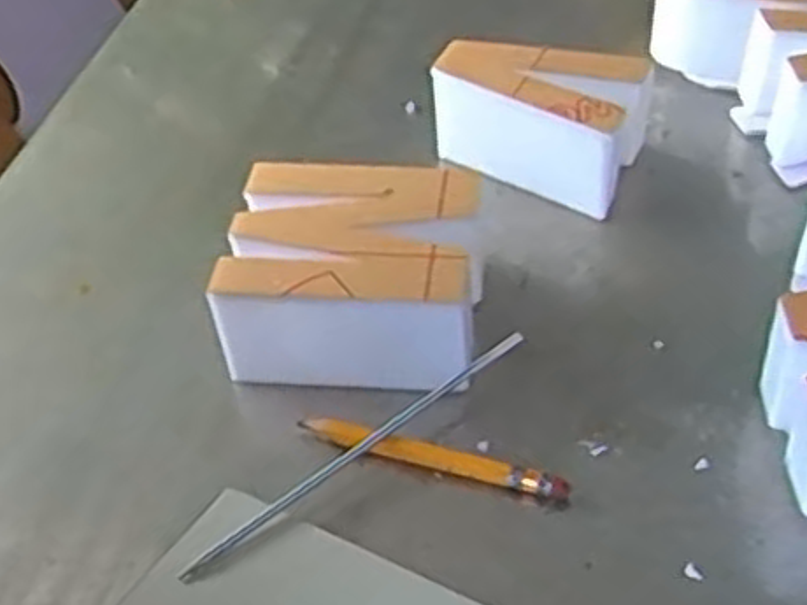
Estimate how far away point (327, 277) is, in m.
0.361
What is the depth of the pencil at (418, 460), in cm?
35.5
